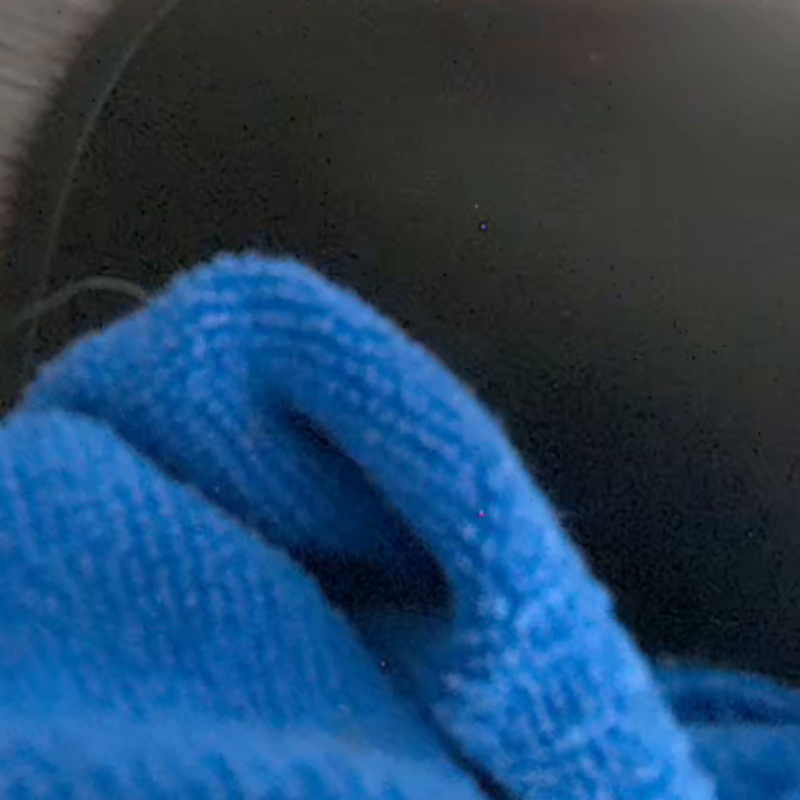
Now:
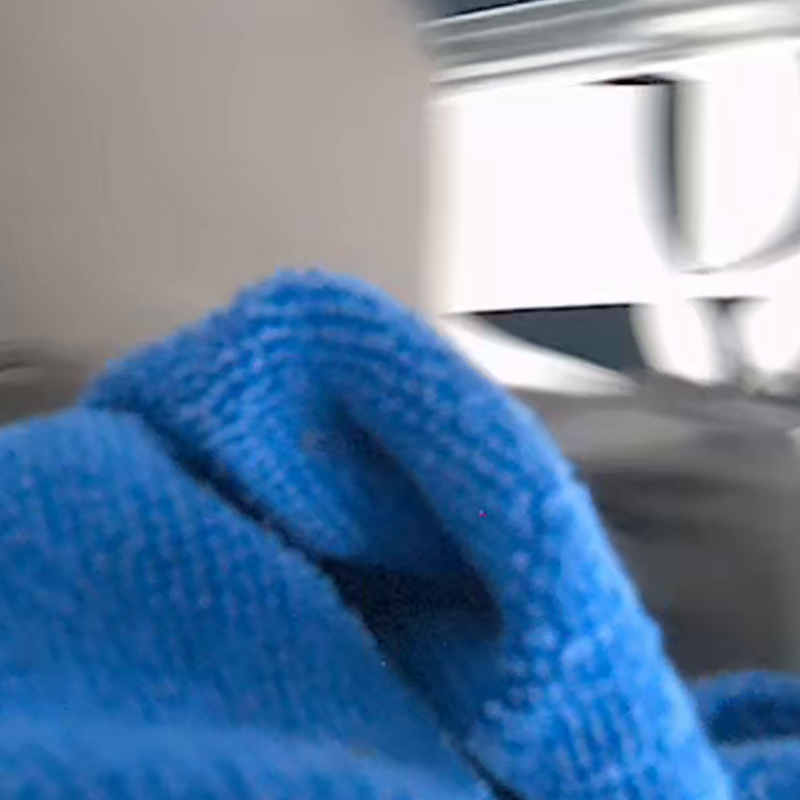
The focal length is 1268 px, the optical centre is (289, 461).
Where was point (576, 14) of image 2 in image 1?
out of view
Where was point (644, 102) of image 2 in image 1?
out of view
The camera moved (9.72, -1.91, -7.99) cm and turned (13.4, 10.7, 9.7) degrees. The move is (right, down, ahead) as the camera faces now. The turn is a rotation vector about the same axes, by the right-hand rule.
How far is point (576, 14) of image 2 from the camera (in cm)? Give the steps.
In image 1: out of view, so can't triangulate
Estimated depth ≈ 71.6 cm
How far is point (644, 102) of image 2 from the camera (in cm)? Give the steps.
In image 1: out of view, so can't triangulate
Estimated depth ≈ 71.8 cm
